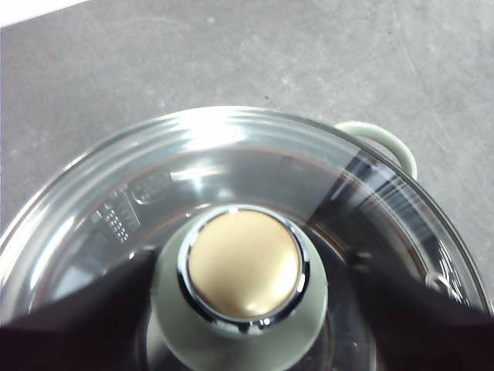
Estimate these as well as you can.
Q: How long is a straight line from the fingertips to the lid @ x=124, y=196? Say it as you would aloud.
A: Eleven centimetres
